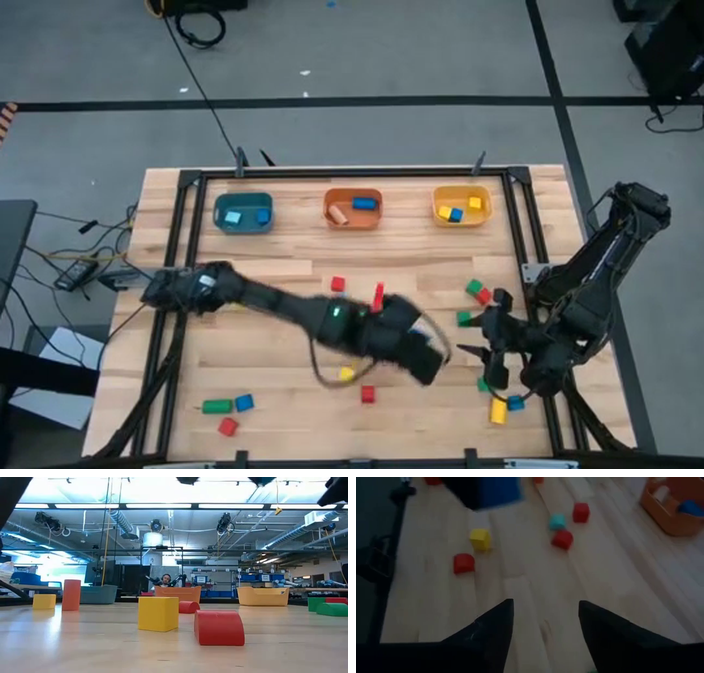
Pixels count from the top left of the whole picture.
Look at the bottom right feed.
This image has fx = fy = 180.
Centering the tool tip on the red block at [463, 563] calls for a sideways translation of thirteen centimetres to the left.
Along the camera's viewing axis, the red block at [463, 563] is thirty-two centimetres out.
The TCP, moving up or down in the tool frame to center on the light blue cube at [557, 520], needs to go three centimetres up.
To reach the light blue cube at [557, 520], the hand has to go right.
The left-right offset of the small yellow cube at [480, 538] with respect to the end effector is eleven centimetres to the left.
Seen from the camera, the light blue cube at [557, 520] lies at a depth of thirty-eight centimetres.
